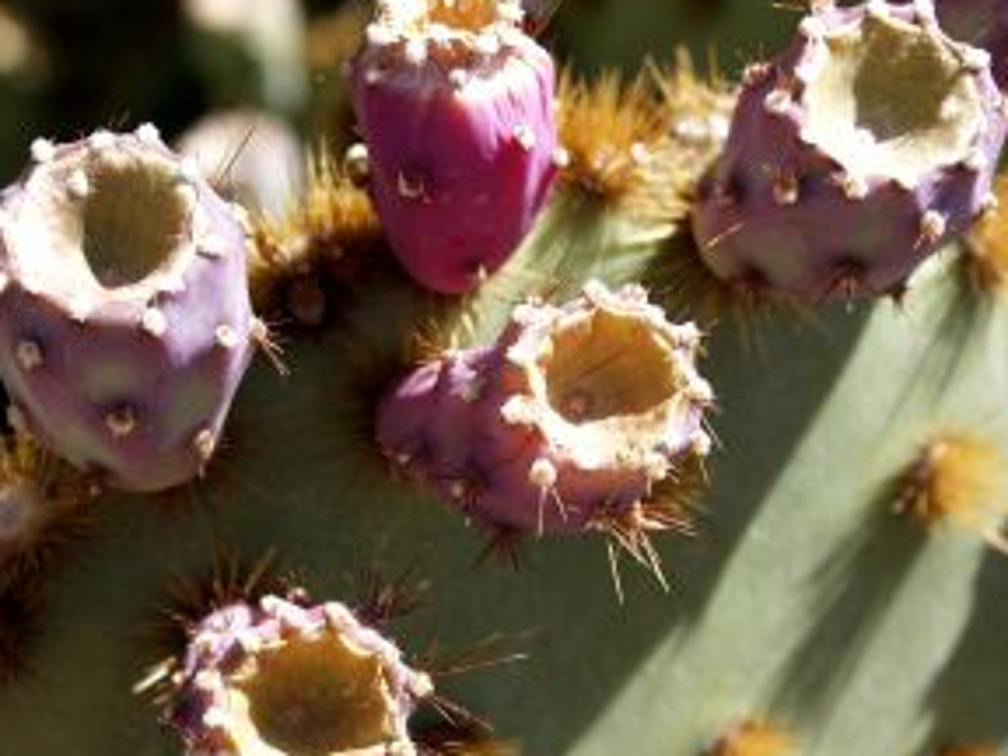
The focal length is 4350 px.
From this photo, how wide is the cactus fruit crown at [890, 99]? 27 mm
At what distance from the camera does the purple cactus fruit at [117, 306] appear? 595 mm
